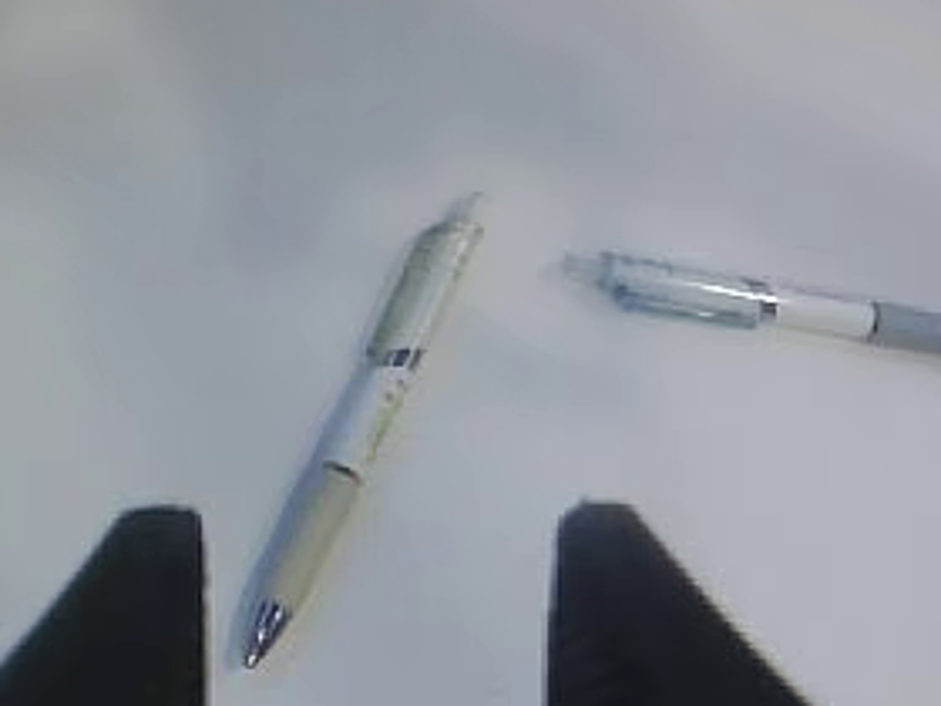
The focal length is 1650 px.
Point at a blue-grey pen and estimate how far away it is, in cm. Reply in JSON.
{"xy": [636, 280], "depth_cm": 48.2}
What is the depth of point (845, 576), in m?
0.466
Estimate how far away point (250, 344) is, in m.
0.452
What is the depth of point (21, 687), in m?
0.091
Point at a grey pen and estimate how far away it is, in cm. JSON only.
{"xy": [324, 505], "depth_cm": 42.8}
